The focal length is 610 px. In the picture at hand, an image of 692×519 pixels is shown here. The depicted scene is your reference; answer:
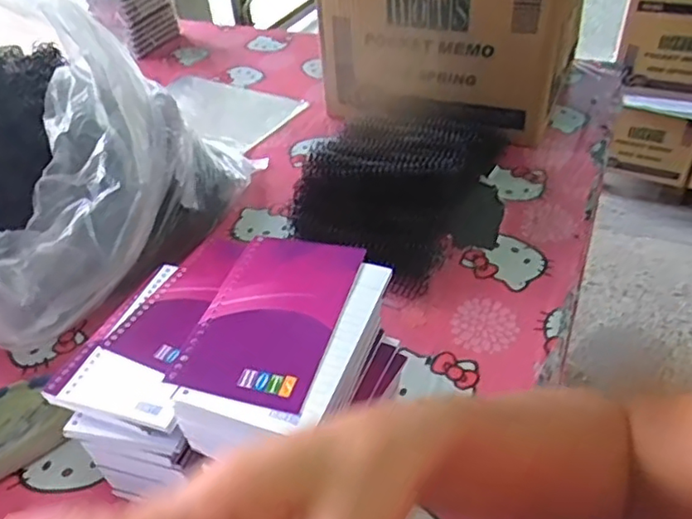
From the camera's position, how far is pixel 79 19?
1.970ft

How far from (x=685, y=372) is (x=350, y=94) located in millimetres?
1173

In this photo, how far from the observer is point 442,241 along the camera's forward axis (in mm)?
638

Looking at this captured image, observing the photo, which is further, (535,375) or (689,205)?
(689,205)

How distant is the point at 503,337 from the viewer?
552 millimetres

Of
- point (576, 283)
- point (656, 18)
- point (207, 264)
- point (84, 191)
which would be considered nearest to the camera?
point (207, 264)

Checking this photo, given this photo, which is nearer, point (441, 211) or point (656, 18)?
point (441, 211)

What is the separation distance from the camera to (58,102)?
1.838 ft

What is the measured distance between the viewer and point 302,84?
3.345 ft

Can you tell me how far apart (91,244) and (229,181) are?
27.0 cm

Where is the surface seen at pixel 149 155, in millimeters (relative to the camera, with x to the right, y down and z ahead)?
(-180, -95, 565)

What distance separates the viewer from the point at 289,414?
1.035ft

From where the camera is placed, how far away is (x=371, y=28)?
0.79 metres

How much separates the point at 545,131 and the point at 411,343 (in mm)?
391

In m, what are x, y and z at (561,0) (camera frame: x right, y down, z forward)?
(0.235, -0.283, 0.669)

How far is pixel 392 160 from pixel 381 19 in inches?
9.14

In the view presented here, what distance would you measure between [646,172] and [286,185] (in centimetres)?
151.6

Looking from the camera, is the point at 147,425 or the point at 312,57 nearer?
the point at 147,425

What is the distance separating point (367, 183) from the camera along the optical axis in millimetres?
641

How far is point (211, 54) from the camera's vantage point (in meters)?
1.10

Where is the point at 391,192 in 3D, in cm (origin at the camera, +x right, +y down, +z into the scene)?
(4.7, -6.9, 63.4)

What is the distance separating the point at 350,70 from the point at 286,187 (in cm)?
20.5

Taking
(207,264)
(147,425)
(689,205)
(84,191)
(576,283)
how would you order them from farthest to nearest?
1. (689,205)
2. (576,283)
3. (84,191)
4. (207,264)
5. (147,425)
